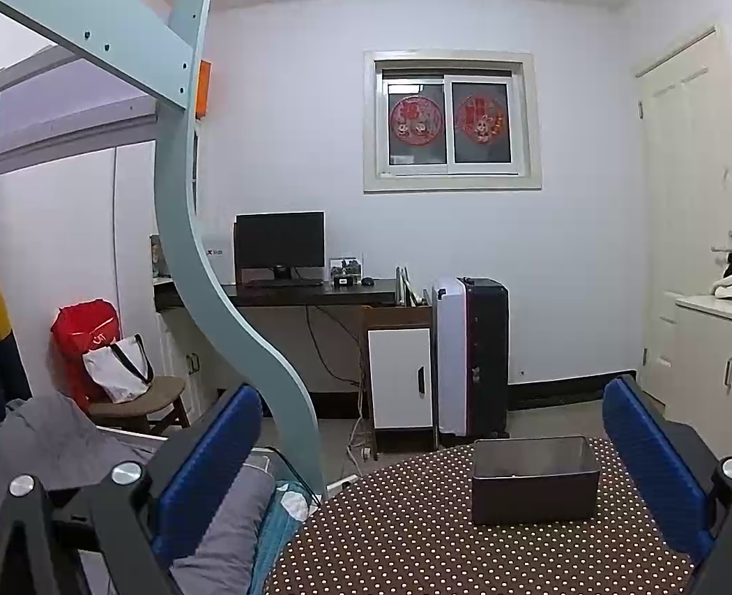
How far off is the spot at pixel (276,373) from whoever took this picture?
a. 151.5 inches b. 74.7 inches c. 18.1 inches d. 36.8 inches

d. 36.8 inches

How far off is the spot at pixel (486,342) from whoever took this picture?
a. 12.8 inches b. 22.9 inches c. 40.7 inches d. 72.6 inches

d. 72.6 inches

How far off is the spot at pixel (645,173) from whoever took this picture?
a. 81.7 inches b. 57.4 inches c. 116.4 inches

a. 81.7 inches

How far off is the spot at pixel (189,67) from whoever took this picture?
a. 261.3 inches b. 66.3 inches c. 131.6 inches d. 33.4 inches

d. 33.4 inches

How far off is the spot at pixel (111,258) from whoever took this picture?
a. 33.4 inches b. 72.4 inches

b. 72.4 inches

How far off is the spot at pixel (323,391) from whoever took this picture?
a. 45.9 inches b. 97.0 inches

b. 97.0 inches

